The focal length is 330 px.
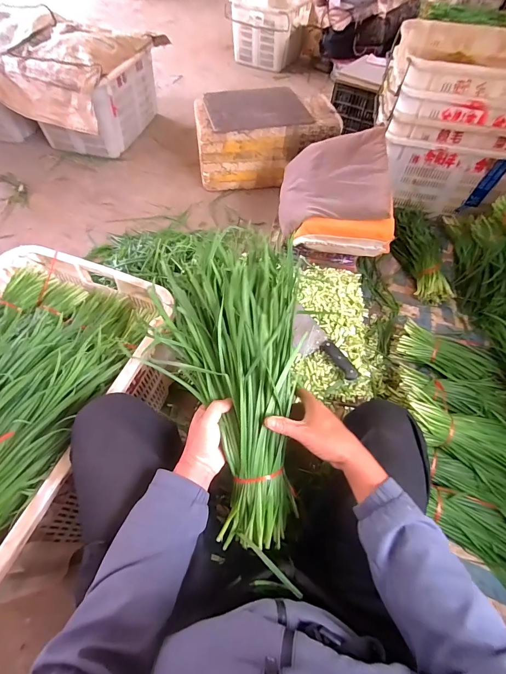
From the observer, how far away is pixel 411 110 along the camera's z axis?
3.716 ft

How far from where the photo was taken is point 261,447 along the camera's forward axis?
0.51 m

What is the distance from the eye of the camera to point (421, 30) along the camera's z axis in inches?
47.48

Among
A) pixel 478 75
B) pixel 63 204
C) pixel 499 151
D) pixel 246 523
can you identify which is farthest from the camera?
pixel 63 204

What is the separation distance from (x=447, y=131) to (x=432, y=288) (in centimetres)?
56.5

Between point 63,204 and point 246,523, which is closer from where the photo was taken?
point 246,523

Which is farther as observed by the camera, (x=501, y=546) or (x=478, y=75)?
(x=478, y=75)

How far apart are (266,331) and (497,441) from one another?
0.77 metres

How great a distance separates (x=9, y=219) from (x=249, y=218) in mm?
1091

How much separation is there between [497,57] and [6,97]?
2.10 m

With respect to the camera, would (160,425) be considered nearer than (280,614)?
No

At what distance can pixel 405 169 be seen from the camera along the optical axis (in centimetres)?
130.0

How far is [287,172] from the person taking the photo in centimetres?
125.6

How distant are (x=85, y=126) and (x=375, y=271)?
1.51 m

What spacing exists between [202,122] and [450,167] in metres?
1.02

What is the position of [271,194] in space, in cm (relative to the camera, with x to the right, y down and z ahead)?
(9.1, -70.4, 160.7)

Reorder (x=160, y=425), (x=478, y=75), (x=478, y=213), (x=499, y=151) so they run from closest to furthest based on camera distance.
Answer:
(x=160, y=425) → (x=478, y=75) → (x=499, y=151) → (x=478, y=213)

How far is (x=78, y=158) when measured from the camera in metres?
1.75

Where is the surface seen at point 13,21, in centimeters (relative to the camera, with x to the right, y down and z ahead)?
(-130.4, -172.2, 177.3)

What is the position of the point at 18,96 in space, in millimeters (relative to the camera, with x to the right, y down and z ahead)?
(-1086, -1117, 1508)

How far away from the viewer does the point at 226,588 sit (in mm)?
476

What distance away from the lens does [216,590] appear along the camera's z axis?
47.5 centimetres

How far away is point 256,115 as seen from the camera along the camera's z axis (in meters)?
1.42
